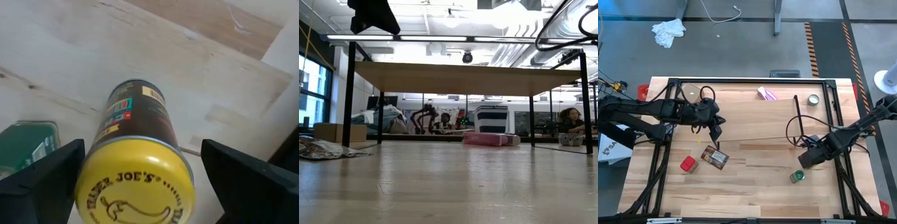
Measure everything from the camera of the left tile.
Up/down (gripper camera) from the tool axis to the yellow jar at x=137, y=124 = up
